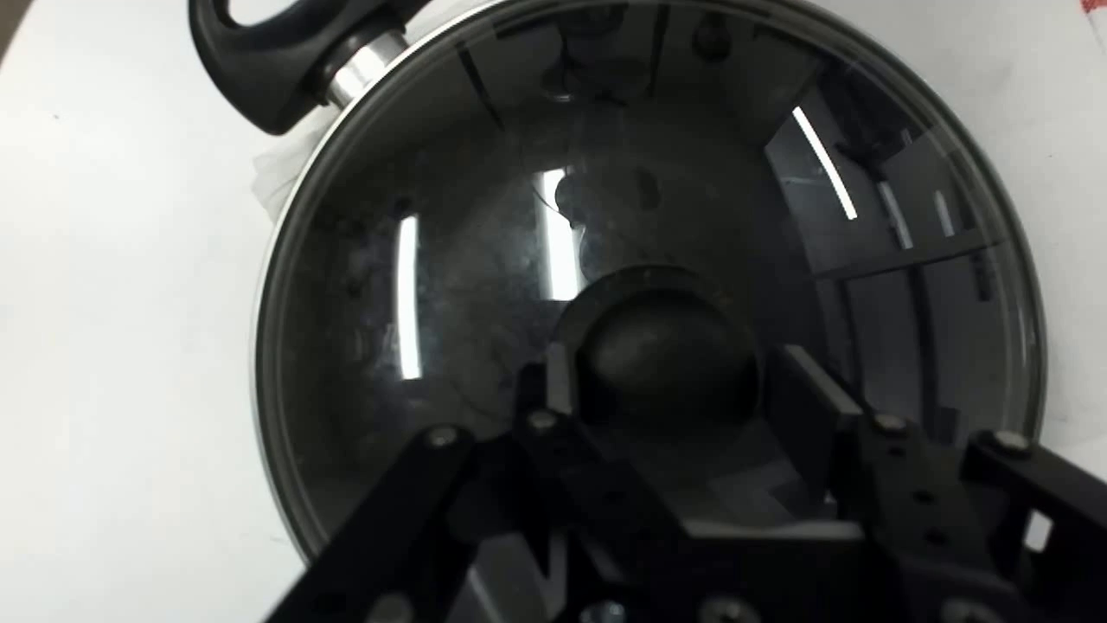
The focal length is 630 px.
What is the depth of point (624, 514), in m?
0.09
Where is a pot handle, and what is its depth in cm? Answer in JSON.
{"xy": [274, 59], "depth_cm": 20.3}
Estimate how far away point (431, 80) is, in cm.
20.1
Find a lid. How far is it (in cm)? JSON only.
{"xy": [601, 145], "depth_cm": 20.6}
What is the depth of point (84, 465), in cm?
30.5
